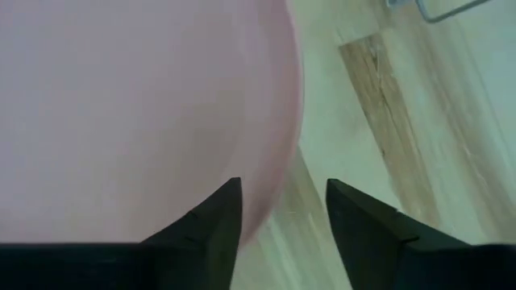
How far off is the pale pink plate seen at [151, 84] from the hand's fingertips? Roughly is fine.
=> Approximately 0.10 metres
